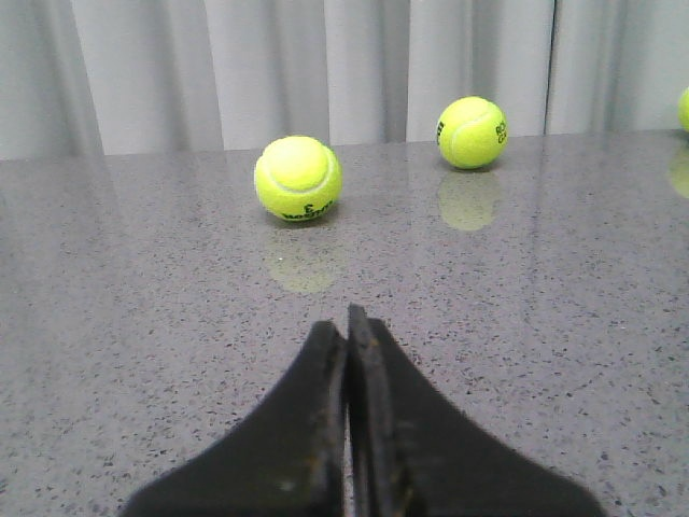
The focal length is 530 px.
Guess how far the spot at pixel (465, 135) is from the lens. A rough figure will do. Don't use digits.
Forty-eight centimetres

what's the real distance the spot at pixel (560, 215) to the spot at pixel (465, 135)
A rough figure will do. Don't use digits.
Thirteen centimetres

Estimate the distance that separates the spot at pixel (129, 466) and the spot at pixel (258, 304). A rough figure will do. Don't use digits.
Twelve centimetres

